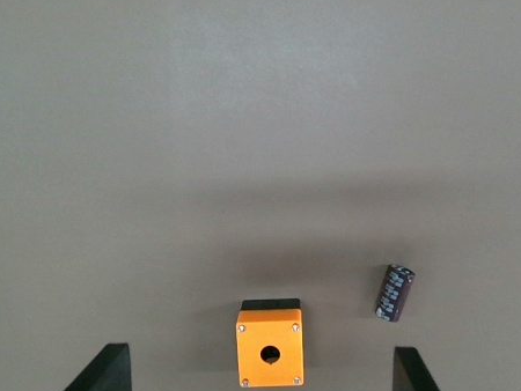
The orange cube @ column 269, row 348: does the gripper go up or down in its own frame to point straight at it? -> Down
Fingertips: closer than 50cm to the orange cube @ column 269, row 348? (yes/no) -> Yes
